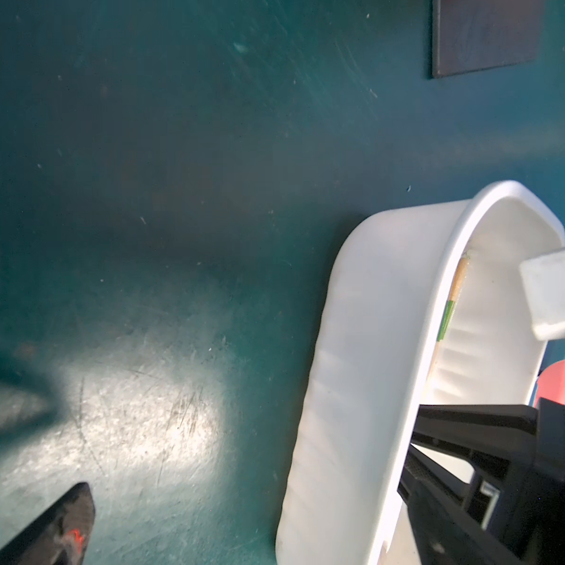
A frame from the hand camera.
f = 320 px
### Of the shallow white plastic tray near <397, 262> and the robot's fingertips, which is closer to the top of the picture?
the shallow white plastic tray near <397, 262>

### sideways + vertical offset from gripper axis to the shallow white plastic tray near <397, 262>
right 2.3 inches and up 1.6 inches

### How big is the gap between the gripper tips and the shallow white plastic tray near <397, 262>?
3.6 inches

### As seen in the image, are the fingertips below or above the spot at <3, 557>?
above

